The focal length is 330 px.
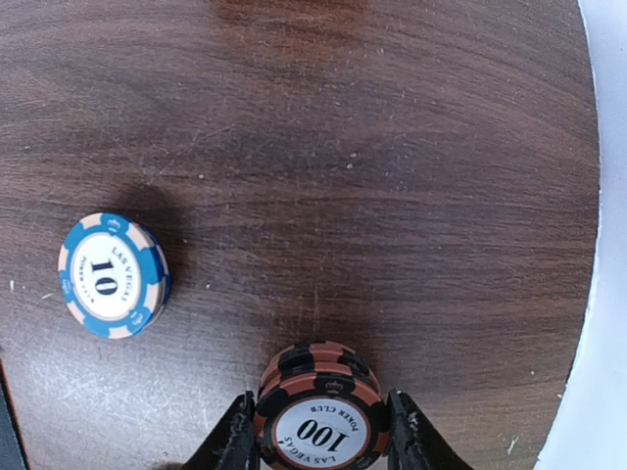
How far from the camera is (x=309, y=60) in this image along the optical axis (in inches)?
3.99

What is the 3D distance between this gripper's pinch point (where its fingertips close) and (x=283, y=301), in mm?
37

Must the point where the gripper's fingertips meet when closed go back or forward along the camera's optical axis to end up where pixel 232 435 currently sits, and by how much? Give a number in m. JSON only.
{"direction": "back", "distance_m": 0.024}

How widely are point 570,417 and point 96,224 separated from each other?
21.0 cm

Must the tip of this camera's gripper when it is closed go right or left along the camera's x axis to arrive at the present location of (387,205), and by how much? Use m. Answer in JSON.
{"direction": "right", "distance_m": 0.020}

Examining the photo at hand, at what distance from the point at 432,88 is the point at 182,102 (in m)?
0.086

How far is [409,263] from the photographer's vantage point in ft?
0.345

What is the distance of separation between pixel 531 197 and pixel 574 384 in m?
0.091

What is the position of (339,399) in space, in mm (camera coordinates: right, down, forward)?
(6, 44, 80)

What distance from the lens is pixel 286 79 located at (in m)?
0.101

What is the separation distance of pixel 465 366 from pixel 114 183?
14.2cm

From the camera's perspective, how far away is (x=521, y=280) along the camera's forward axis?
4.22 inches

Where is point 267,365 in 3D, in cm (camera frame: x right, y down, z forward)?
(-1.6, 4.3, 10.2)

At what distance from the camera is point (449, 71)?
104mm

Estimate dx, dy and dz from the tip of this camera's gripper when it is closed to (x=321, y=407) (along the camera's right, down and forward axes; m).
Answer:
(-0.001, -0.008, -0.012)

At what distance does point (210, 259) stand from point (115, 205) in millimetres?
40

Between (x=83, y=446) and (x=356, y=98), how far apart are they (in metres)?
0.184

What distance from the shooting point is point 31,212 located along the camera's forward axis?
98 mm

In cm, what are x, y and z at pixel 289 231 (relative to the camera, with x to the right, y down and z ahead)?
(-0.9, 0.0, 10.3)

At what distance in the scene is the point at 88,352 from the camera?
0.101 meters

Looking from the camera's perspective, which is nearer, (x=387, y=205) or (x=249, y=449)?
(x=249, y=449)

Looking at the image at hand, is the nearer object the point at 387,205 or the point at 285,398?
the point at 285,398

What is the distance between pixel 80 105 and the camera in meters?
0.098

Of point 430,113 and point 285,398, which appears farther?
point 430,113

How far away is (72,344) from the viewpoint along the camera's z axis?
10.0 centimetres
